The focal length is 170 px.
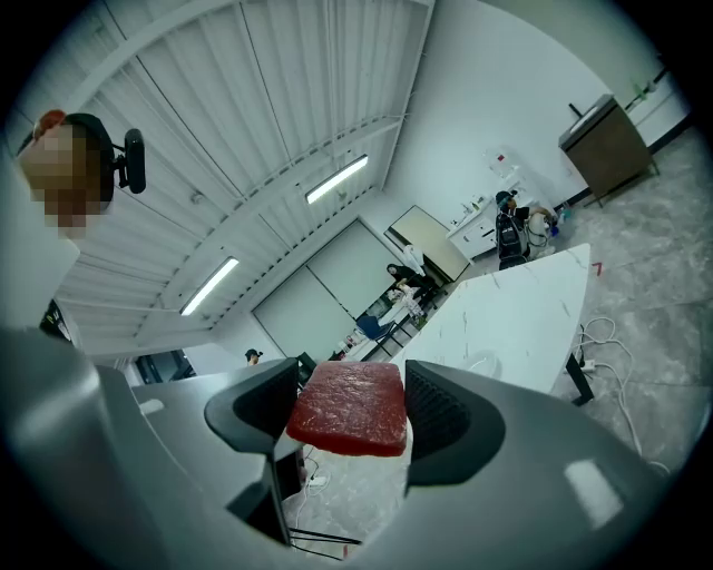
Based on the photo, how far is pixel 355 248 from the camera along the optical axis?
4203 mm

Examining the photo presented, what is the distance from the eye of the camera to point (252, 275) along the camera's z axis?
11.146 feet

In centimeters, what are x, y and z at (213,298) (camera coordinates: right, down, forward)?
(-279.9, 38.4, 280.0)

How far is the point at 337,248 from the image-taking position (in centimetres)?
419.5

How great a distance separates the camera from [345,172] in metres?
2.281

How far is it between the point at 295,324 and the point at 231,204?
9.565 feet

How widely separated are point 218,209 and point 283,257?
7.373 feet

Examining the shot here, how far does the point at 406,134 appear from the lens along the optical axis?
2.453 m

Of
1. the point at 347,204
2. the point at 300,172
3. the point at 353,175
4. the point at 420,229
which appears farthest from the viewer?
the point at 347,204

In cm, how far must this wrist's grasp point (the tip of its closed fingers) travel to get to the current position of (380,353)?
349.7

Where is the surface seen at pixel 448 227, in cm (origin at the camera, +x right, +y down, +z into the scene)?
(215.5, -118.4, 344.0)

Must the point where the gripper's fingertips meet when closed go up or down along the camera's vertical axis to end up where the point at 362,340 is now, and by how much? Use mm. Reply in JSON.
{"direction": "down", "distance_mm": 1309}

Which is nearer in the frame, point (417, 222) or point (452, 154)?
point (452, 154)

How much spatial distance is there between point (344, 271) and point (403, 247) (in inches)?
60.13

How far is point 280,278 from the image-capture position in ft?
12.538

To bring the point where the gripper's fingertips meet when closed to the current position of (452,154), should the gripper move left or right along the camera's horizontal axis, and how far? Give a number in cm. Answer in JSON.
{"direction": "right", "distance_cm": 162.6}

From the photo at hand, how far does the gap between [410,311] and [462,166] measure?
2.697 metres

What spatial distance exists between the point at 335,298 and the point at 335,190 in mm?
2406

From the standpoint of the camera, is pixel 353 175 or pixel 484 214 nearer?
pixel 484 214

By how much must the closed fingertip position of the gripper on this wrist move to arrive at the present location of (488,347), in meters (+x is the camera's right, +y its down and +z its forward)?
(0.401, 0.146, 0.288)

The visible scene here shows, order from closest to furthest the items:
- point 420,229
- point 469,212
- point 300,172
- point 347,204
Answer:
point 300,172 < point 469,212 < point 420,229 < point 347,204

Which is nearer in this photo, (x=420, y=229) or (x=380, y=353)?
(x=380, y=353)

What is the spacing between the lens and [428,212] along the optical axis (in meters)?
3.611

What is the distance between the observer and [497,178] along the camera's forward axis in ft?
6.044

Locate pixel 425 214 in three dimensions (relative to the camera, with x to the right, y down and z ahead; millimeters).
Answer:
(1719, -1574, 3718)

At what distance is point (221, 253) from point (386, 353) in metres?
3.284

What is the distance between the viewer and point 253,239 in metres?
2.589
